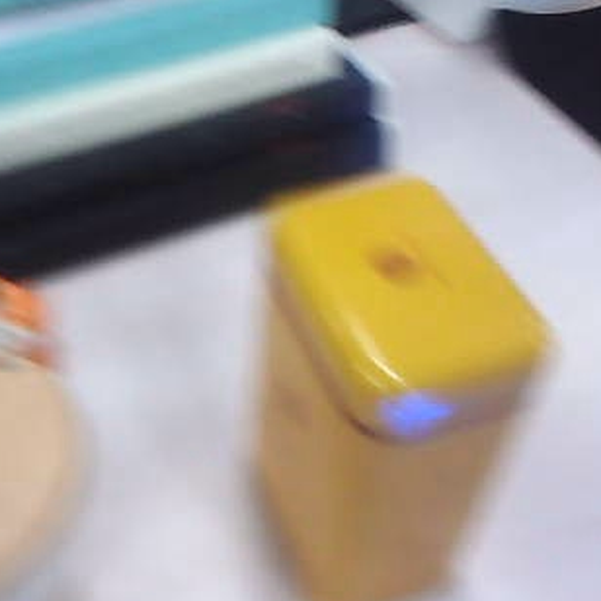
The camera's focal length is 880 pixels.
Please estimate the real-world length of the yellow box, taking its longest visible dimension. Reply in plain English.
14.5 cm.
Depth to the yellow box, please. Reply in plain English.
Depth: 23.1 cm.
